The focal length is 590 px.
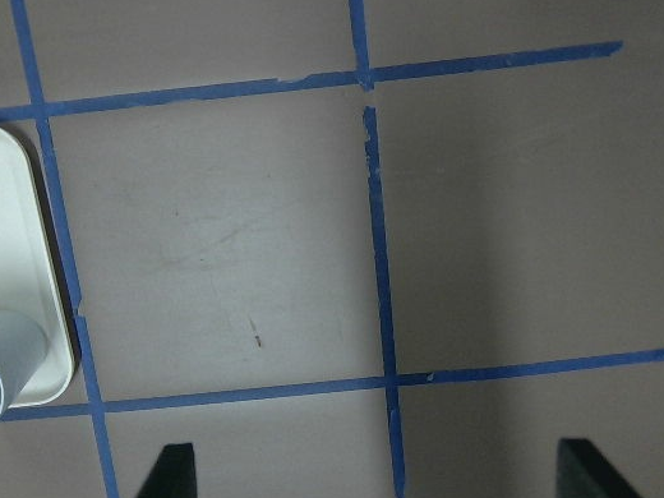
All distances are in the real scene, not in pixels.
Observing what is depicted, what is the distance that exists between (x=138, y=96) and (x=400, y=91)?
0.191 meters

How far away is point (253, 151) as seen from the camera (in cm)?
44.0

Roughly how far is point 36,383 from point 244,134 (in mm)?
263

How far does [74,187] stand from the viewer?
44.6cm

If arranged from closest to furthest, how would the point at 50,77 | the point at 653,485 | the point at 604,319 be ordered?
the point at 50,77 < the point at 604,319 < the point at 653,485

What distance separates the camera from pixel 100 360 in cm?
47.8

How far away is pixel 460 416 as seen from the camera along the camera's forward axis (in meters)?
0.489

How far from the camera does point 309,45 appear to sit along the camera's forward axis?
0.423 metres

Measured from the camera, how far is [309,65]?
426 mm

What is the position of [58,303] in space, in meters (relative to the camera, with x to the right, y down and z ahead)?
(-0.213, 0.042, 0.459)

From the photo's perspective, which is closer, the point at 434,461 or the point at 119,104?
the point at 119,104

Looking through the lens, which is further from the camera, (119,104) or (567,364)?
(567,364)

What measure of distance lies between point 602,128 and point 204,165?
0.968 ft

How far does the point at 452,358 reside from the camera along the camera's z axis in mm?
478

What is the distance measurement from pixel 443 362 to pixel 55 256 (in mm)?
317

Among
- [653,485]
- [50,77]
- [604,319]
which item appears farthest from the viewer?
[653,485]

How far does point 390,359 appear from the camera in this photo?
47.8cm

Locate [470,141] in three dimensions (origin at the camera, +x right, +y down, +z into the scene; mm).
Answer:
(103, -80, 439)

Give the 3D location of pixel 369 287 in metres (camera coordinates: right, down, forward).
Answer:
(0.029, 0.030, 0.464)

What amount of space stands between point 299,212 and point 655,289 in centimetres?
28.4

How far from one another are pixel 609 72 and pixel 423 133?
140mm

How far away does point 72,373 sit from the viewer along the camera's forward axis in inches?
18.61

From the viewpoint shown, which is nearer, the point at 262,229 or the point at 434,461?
the point at 262,229
